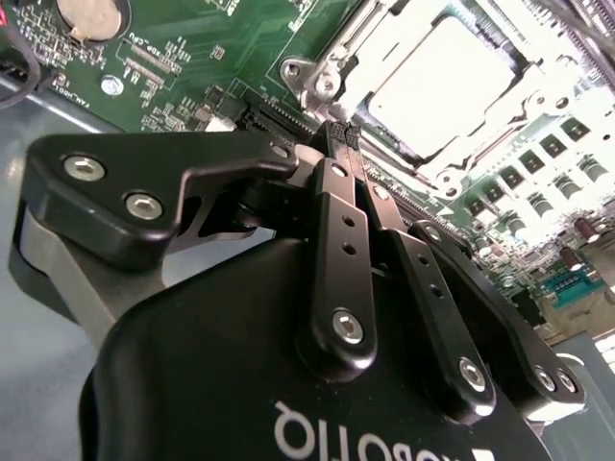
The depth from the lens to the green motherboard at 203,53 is 14 cm.
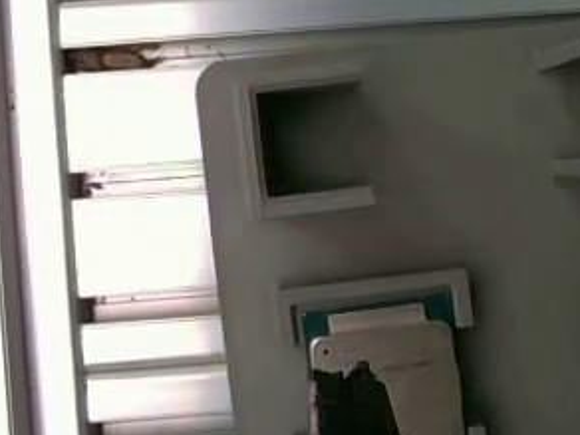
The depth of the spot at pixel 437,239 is 25 cm.
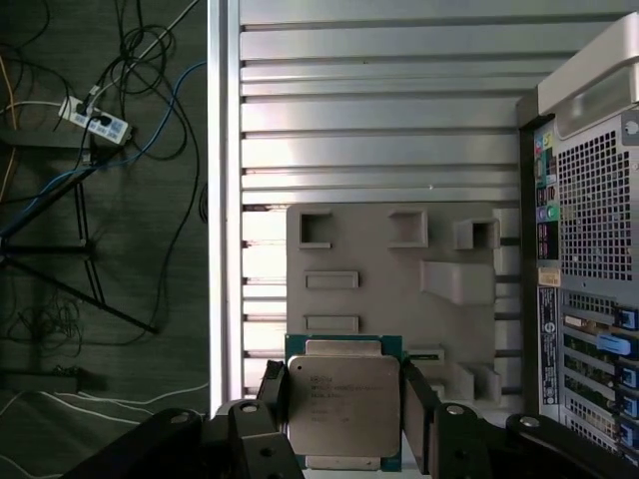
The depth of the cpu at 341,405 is 15 cm.
